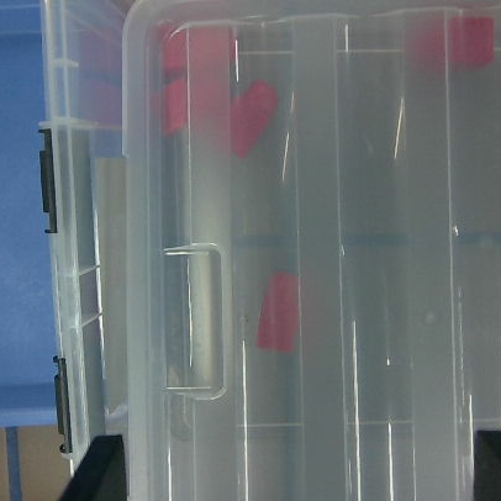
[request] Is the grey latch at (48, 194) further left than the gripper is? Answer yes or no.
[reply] Yes.
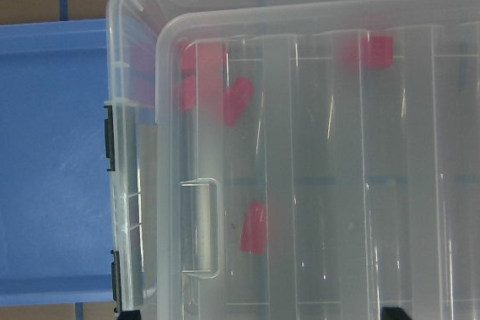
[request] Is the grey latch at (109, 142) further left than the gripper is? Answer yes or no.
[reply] Yes.
